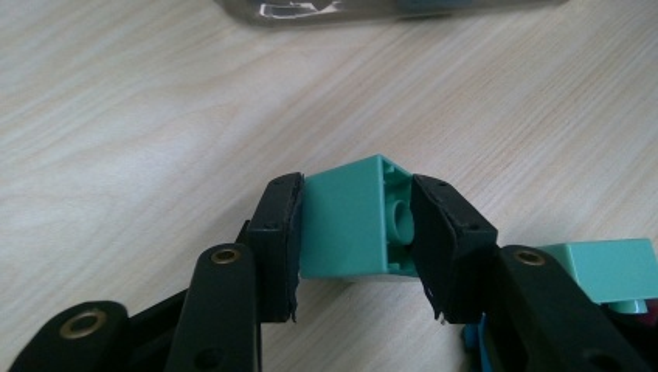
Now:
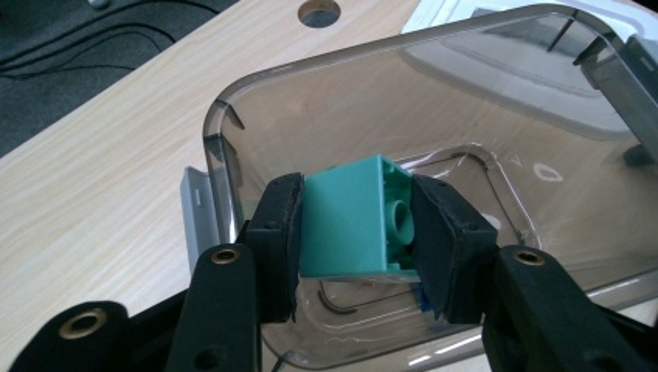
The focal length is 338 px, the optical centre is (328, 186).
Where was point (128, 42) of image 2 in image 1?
out of view
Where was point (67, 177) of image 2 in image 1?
out of view
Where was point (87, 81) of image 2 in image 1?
out of view
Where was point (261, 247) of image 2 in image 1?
on the gripper
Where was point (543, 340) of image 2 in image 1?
on the gripper
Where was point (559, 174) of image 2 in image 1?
out of view
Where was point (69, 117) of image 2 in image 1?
out of view
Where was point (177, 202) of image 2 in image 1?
out of view
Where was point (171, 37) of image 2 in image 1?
out of view
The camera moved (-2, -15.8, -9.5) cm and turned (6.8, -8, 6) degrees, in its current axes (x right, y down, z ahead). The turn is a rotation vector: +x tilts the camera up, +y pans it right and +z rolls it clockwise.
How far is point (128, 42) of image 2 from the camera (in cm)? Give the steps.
Match in image 1: out of view, so can't triangulate
Depth ≈ 123.4 cm
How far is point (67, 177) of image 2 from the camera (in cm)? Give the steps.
Match in image 1: out of view, so can't triangulate
Depth ≈ 31.8 cm
